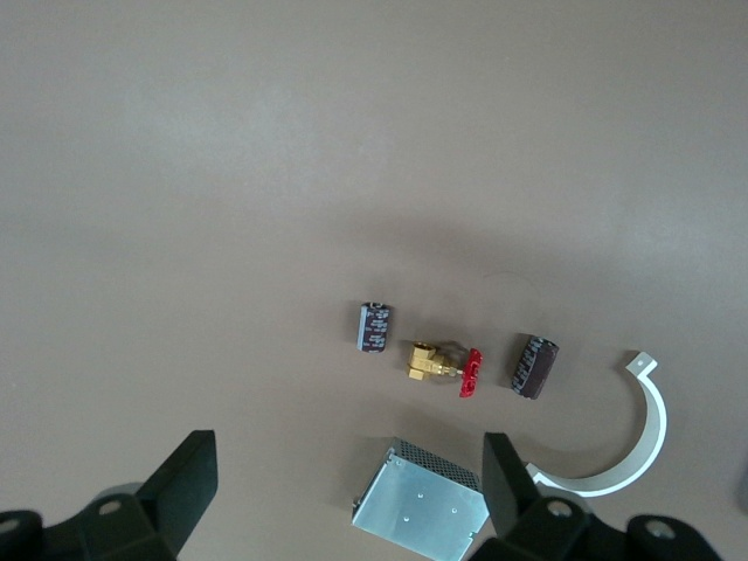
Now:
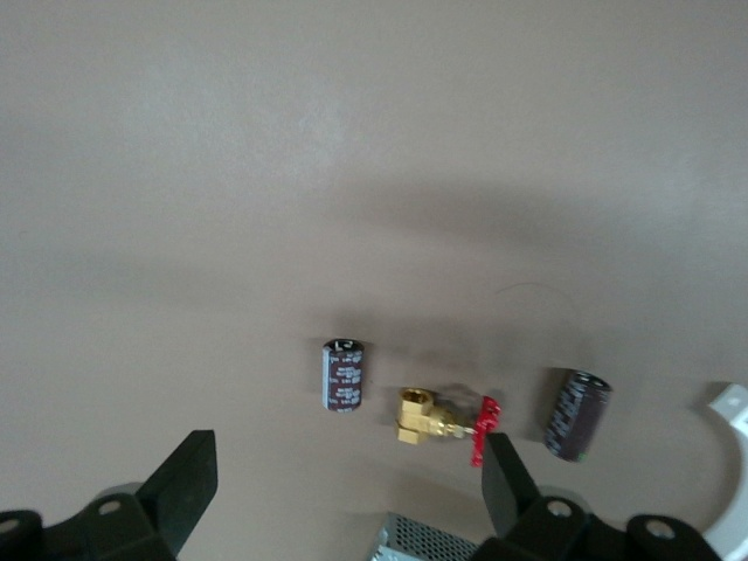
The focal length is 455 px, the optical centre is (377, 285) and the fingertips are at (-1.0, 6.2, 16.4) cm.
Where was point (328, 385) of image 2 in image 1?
[364, 332]
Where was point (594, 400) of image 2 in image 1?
[547, 355]
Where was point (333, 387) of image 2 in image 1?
[367, 334]
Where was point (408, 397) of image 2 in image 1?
[418, 346]
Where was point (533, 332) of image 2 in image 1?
[507, 306]
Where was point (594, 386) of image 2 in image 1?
[547, 345]
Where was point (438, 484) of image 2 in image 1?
[433, 416]
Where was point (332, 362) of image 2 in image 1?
[368, 316]
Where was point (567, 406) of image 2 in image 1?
[528, 358]
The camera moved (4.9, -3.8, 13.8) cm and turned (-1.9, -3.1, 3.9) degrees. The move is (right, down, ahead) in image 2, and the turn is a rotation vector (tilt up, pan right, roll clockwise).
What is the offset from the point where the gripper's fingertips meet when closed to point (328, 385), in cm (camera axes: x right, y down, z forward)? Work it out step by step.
In image 1: (364, 332)
Lens distortion: small
With the camera's turn undone = (364, 332) rotated by (1.9, 3.1, -3.9) degrees = (391, 317)
Parallax in y = 317 - 385 = -68 px
Pixels from centre = 317 - 285 = 32 px
Depth = (focal length · move down - pixels from centre · move ahead) / parallax = (455 · (-3.8) - 32 · 13.8) / (-68) = (-1729 - 441.6) / (-68) = -2170.6 / (-68) = 31.9 cm
Right of the camera = (x - centre x) · depth / focal length = (328 - 377) · 31.9 / 455 = -3.4 cm
Down from the camera = (y - centre y) · depth / focal length = (385 - 285) · 31.9 / 455 = 7.0 cm
From the fingertips = (right, down, depth) - fingertips = (-3.4, 7.0, 31.9) - (-1.0, 6.2, 16.4) = (-2.4, 0.8, 15.5) cm
If I closed now, would that point be between the fingertips? no
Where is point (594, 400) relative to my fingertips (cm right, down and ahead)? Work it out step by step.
In image 1: (547, 355)
Lens distortion: small
With the camera's turn undone = (547, 355) rotated by (1.9, 3.1, -3.9) degrees = (579, 328)
Parallax in y = 328 - 400 = -72 px
Pixels from centre = 328 - 285 = 43 px
Depth = (focal length · move down - pixels from centre · move ahead) / parallax = (455 · (-3.8) - 43 · 13.8) / (-72) = (-1729 - 593.4) / (-72) = -2322.4 / (-72) = 32.3 cm
Right of the camera ≈ 15.5 cm
Down from the camera ≈ 8.2 cm
From the fingertips = (right, down, depth) - fingertips = (15.5, 8.2, 32.3) - (-1.0, 6.2, 16.4) = (16.5, 2.0, 15.9) cm
If I closed now, would that point be between the fingertips? no
